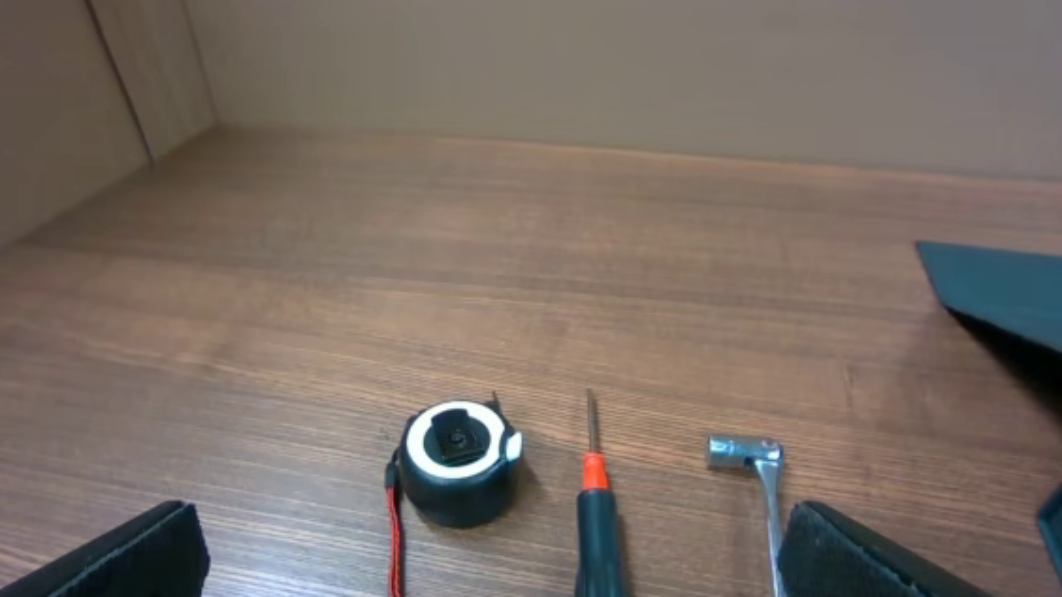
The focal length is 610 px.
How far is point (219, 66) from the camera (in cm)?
67.5
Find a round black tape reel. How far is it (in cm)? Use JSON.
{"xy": [462, 443], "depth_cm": 27.2}
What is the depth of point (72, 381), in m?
0.365
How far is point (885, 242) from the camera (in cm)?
45.0
